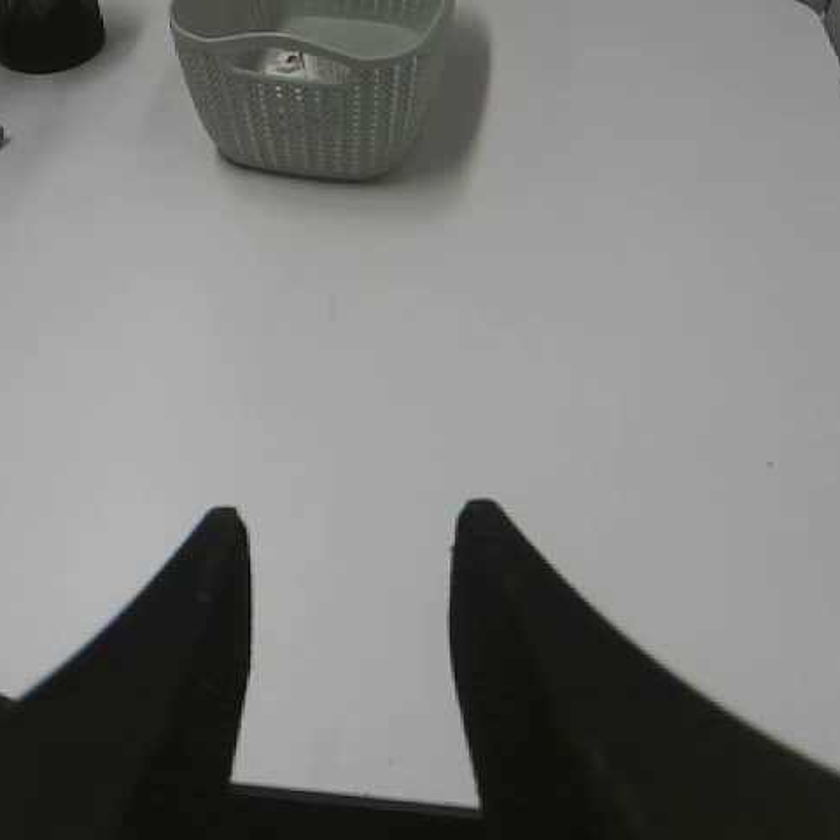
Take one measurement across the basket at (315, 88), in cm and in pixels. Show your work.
Physical size ~ 13.7 cm
Edges: (189, 90), (434, 90)
Size in the image = 434 - 189 = 245 px
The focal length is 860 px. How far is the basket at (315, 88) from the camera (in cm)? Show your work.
Depth = focal length * physical size / size in the image = 860 * 13.7 / 245 = 48.1 cm
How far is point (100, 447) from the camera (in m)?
0.40
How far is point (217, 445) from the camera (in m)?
0.40
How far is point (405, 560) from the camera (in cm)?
36.4
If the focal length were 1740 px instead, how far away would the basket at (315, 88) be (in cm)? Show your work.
Depth = focal length * physical size / size in the image = 1740 * 13.7 / 245 = 97.3 cm
